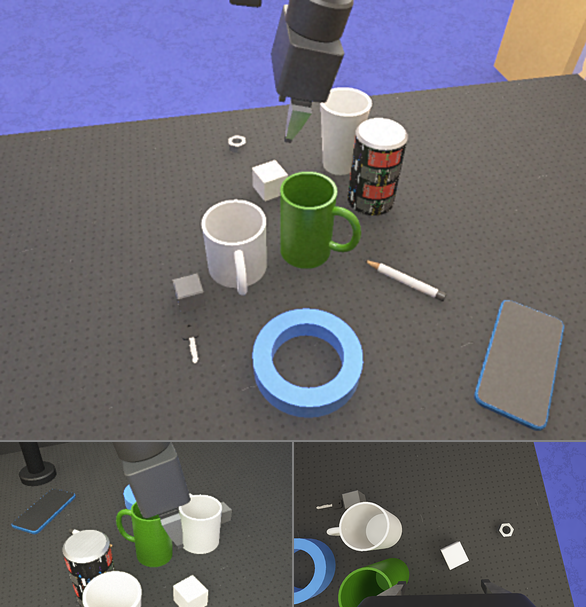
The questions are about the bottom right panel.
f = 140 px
Q: Quick one: is the cube seen at (454, 555) leftward of the tool tip?
A: no
Q: Estimate how much forward motion is left before the fingertips draw level with the key. I need it in m. Tell me briefly.
A: Around 0.152 meters forward.
Q: The block seen at (353, 498): how far in front of the fingers, along the direction the hand points in m? Tell me briefly.
A: 0.130 meters along the approach axis.
Q: How should I move, left or right, to get my gripper in line with the block seen at (353, 498)? Answer in a sentence.
A: Pretty sure it's left.
Q: Sideways distance, fingertips to the nut in m? Tell me briefly.
A: Roughly 0.133 meters right for the nut.
Q: How should I move — left/right, up/down — so the gripper aims at the key in m? Tell me briefly.
A: Roughly 0.221 meters left and 0.081 meters up.
Q: Up or down, in the image from the gripper's camera, to point the fingers at the block seen at (353, 498)? Tell me briefly.
A: Up.
Q: how far do the fingers have to go forward to get to the mug seen at (371, 581)
I need it in m. Tell me briefly.
A: Around 0.102 meters forward.
